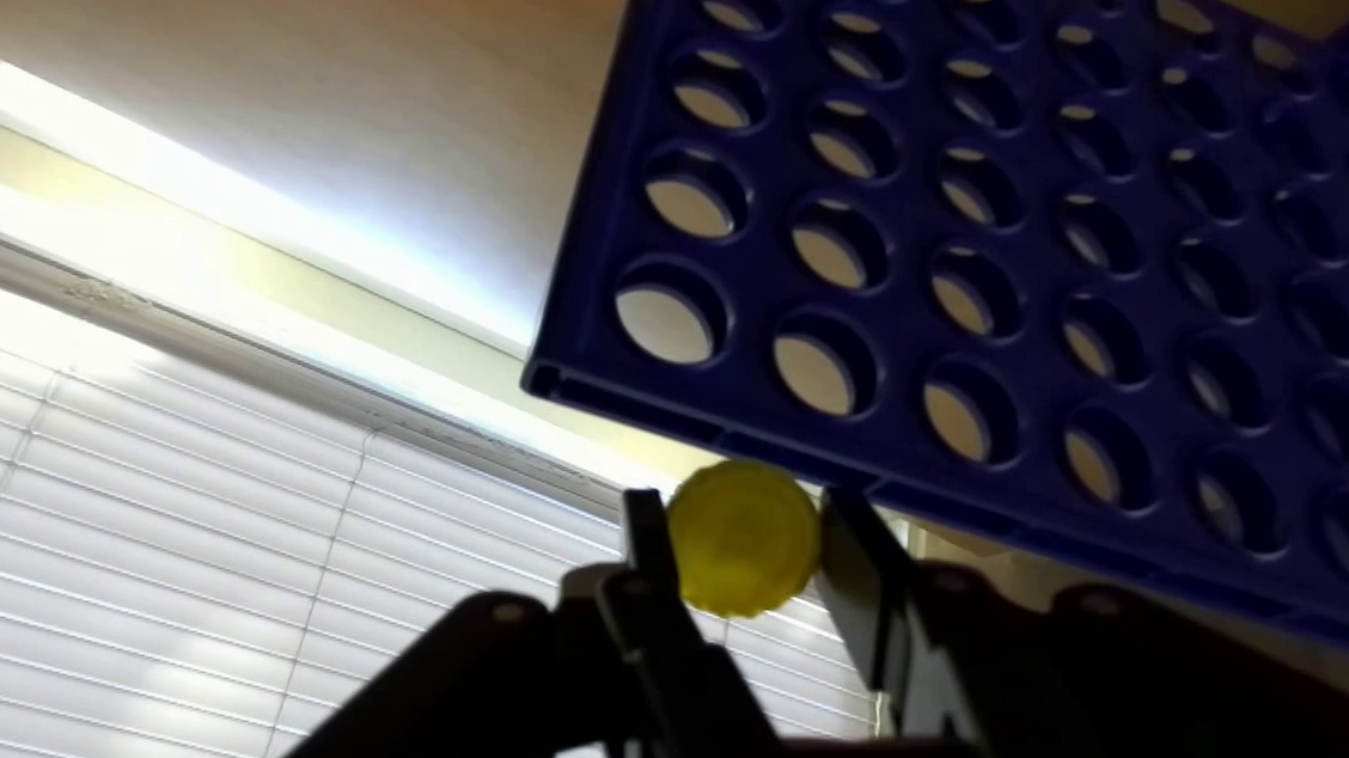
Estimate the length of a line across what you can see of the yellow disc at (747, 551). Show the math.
True span ≈ 2.8 cm
Endpoints: (732, 460), (759, 615)
Span in the image = sqrt((759 - 732)^2 + (615 - 460)^2) = 157 px
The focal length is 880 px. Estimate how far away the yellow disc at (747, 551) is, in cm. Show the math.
Depth = focal length * true span / span in the image = 880 * 2.8 / 157 = 15.7 cm
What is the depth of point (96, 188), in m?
0.621
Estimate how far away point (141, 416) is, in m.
0.562
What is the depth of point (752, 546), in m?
0.155
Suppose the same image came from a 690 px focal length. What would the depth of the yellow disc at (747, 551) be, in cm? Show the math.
Depth = focal length * true span / span in the image = 690 * 2.8 / 157 = 12.3 cm
